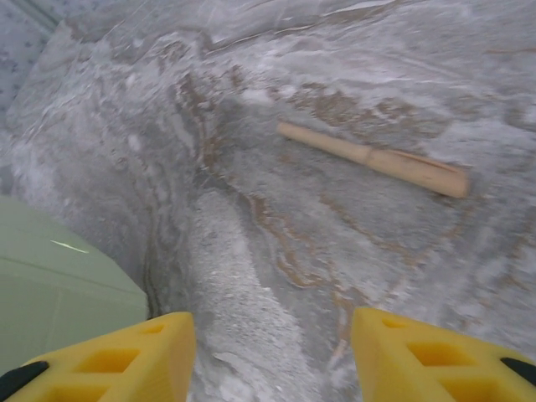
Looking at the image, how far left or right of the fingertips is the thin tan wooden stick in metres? right: 0.063
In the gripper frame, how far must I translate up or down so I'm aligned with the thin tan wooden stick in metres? up: 0.009
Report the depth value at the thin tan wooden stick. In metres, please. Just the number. 0.201
